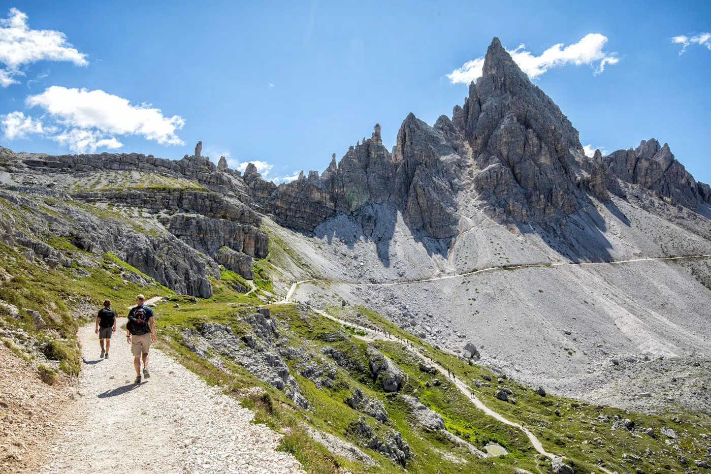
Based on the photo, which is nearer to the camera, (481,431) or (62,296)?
(62,296)

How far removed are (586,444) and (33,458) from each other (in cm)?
7075

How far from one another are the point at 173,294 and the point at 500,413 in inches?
2388

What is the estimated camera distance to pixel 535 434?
57.3m

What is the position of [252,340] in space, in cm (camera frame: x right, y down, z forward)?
(-1083, 1080, 3697)

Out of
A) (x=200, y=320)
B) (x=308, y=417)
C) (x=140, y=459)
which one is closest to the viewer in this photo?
(x=140, y=459)

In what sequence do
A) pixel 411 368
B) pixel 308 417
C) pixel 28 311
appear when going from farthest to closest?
1. pixel 411 368
2. pixel 308 417
3. pixel 28 311

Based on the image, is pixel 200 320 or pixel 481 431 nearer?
pixel 200 320

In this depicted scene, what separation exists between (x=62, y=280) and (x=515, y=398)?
77.1 meters

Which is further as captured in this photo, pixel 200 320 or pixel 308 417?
pixel 200 320

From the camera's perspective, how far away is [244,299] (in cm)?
7938

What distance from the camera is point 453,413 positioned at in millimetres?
58875

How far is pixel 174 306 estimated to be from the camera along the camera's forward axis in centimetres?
5116

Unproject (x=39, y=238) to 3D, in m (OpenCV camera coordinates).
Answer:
(-46.97, 0.15, 52.50)

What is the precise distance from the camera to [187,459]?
1141 centimetres

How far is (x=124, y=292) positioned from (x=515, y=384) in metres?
77.2

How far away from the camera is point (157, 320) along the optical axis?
116 ft

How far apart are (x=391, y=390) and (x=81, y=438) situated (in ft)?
167

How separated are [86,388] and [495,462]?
5085 centimetres

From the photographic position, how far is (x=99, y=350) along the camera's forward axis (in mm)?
22250

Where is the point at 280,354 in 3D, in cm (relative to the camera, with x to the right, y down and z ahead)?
(-916, 1434, 4312)

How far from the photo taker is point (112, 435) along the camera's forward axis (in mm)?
12328

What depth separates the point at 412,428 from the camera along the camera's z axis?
162ft
